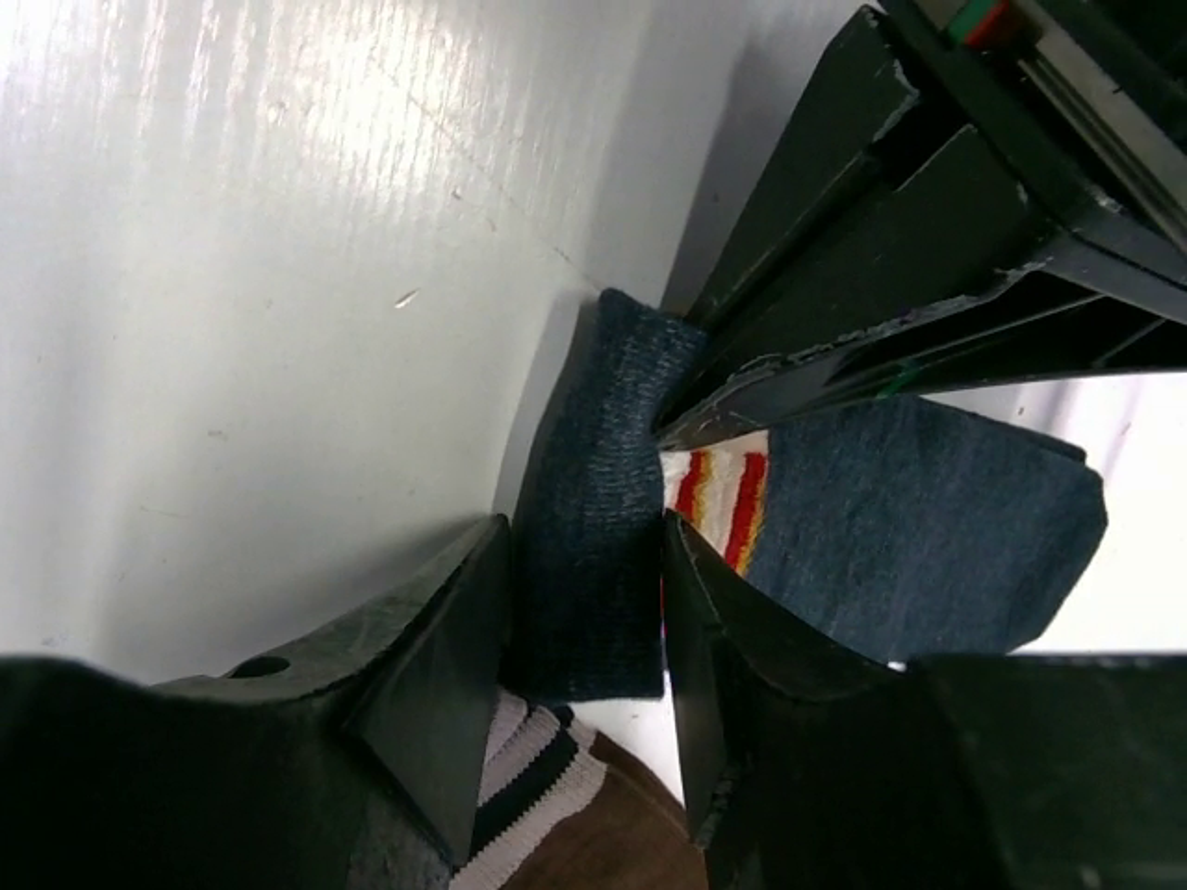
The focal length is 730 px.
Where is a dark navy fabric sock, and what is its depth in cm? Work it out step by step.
Position in the image: (590, 501)
Endpoints: (576, 699), (627, 296)
Span in pixels = √((627 - 576)² + (699 - 296)²) = 406 px
True span ≈ 8.5 cm
Distance from the camera = focal length × true span / span in pixels = 730 × 8.5 / 406 = 15.3 cm
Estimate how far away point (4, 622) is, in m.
0.113
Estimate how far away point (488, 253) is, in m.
0.136
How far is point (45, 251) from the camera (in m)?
0.104
